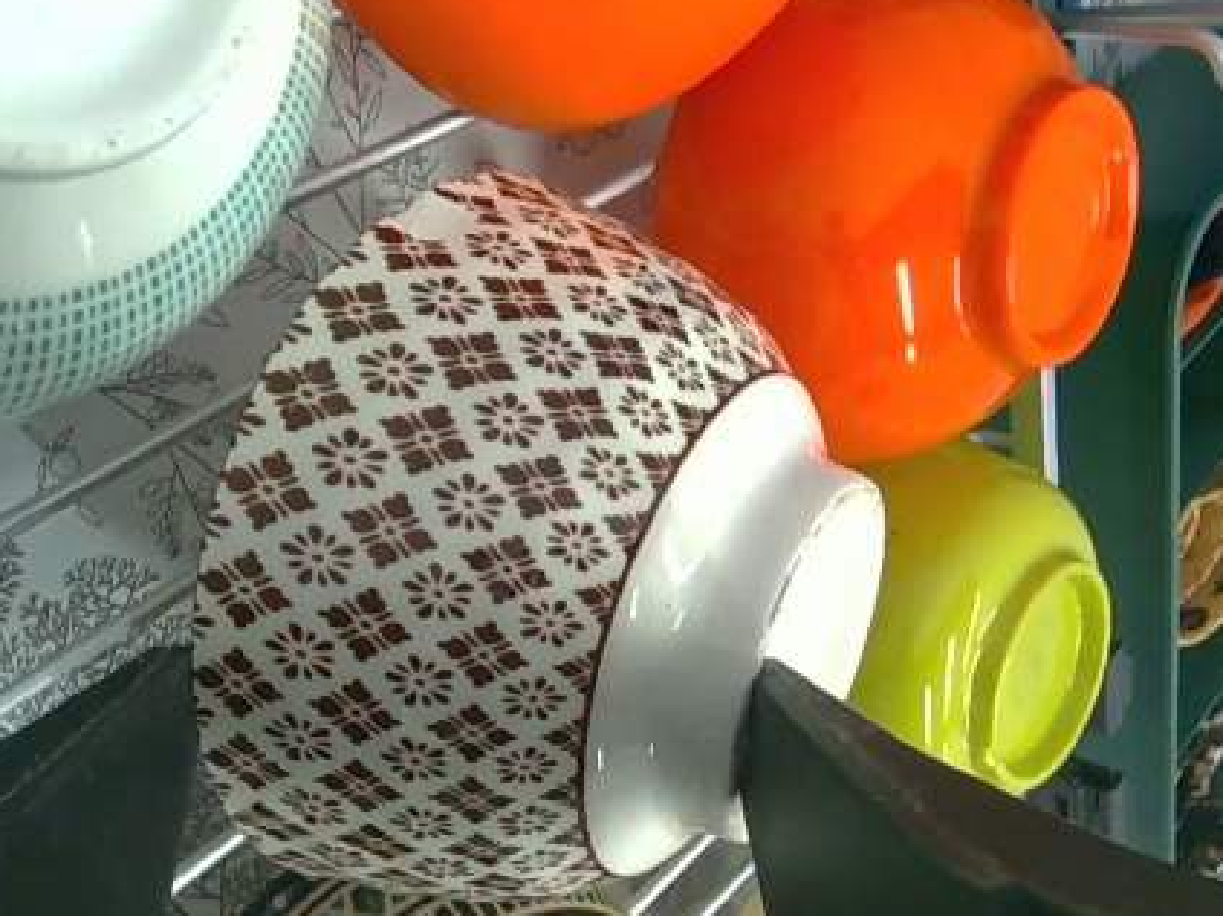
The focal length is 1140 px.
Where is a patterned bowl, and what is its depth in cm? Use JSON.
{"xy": [533, 504], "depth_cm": 13.0}
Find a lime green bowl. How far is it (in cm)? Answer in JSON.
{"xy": [981, 666], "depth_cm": 25.7}
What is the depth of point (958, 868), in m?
0.08
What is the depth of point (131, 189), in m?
0.11
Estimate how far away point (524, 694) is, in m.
0.13
